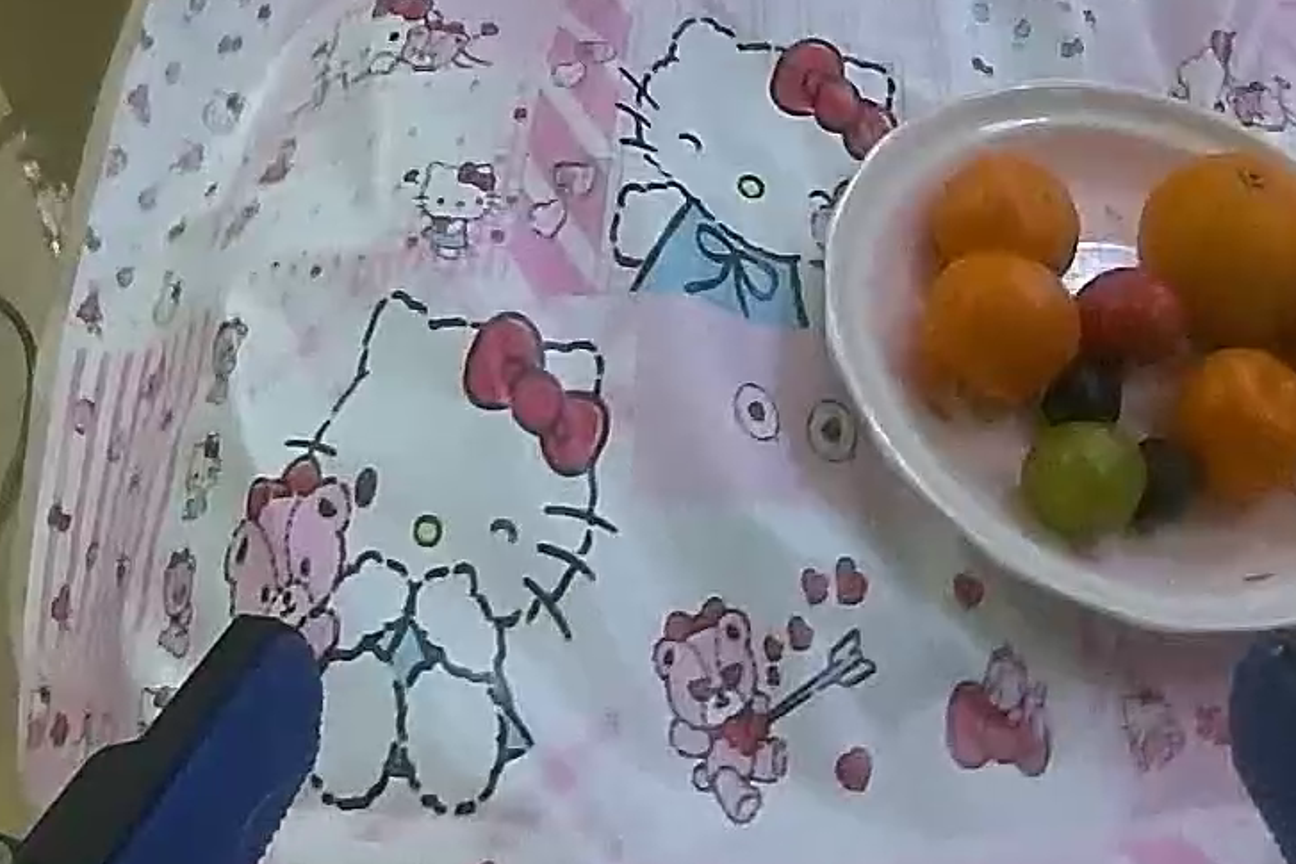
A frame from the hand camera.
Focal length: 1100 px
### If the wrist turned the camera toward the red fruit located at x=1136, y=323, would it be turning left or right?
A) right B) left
A

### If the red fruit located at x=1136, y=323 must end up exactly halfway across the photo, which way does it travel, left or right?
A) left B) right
A

